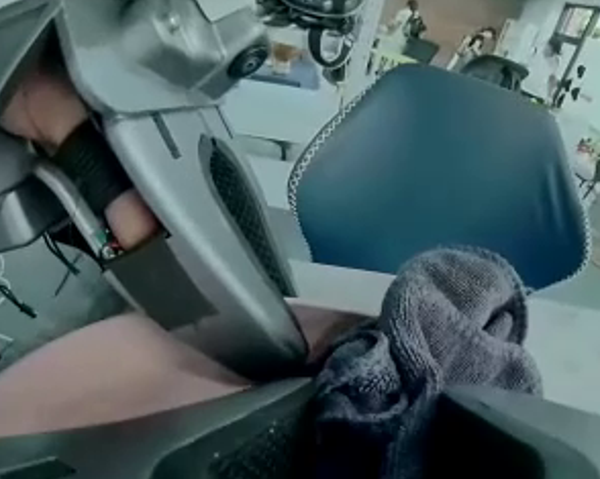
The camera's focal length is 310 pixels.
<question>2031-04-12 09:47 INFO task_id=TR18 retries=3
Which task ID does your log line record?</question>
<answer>The log line records task ID TR18.</answer>
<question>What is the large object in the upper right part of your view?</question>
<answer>A blue chair</answer>
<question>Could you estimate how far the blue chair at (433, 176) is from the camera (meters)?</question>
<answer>0.381 m</answer>
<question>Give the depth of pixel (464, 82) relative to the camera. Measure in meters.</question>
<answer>0.352 m</answer>
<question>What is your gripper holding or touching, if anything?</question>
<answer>A dark grey cloth</answer>
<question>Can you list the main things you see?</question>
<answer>Gripper, cloth, chair, white table, person's arm</answer>
